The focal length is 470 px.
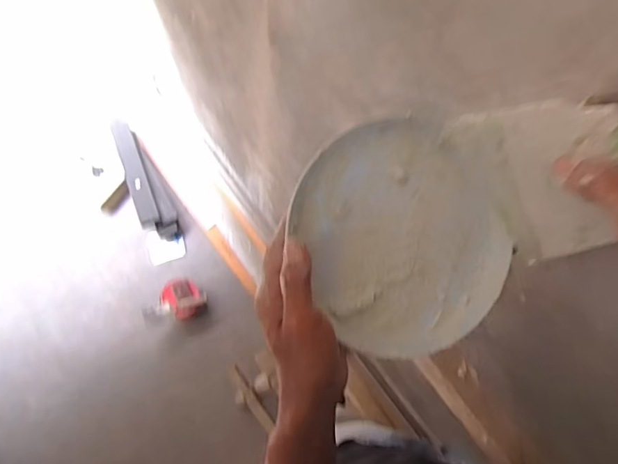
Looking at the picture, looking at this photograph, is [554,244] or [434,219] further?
[434,219]

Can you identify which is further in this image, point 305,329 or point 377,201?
point 377,201

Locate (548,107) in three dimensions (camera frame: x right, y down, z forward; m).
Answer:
(0.141, -0.073, 0.283)

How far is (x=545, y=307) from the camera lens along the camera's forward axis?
672 mm

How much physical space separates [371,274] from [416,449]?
344 millimetres

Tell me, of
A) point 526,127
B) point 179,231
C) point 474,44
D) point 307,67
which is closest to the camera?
point 526,127

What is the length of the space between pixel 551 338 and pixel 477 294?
0.403 meters

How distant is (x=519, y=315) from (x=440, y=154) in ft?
1.464

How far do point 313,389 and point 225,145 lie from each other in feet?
5.901

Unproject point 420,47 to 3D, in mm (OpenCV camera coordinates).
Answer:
(128, -212, 549)

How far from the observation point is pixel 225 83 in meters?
1.442

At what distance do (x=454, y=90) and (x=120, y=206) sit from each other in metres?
2.121

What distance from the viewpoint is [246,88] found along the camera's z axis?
1.244m

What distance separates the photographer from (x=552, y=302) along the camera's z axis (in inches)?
25.89

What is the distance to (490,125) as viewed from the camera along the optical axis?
1.008ft

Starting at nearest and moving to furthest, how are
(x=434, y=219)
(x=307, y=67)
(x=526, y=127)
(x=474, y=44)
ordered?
(x=526, y=127) → (x=434, y=219) → (x=474, y=44) → (x=307, y=67)

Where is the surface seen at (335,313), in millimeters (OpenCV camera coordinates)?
(19, 61, 359)

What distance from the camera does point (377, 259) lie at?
0.367 meters

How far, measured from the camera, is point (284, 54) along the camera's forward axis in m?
0.896

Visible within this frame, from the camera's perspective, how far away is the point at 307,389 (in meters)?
0.321

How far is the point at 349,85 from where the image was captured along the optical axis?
2.460ft

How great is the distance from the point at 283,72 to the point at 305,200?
2.178 feet

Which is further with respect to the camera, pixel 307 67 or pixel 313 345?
pixel 307 67
